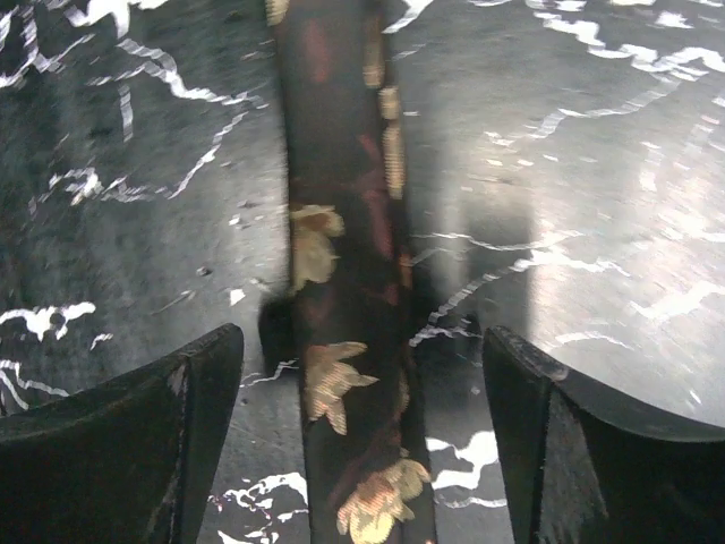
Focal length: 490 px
measured depth of the surface at (193,66):
15.5 centimeters
the surface at (228,489) depth from viewpoint:
18.2 centimeters
distance from camera to the surface at (491,358):
13.6 centimeters
depth order the surface at (219,183) vs the surface at (295,79) - farther:
the surface at (219,183)
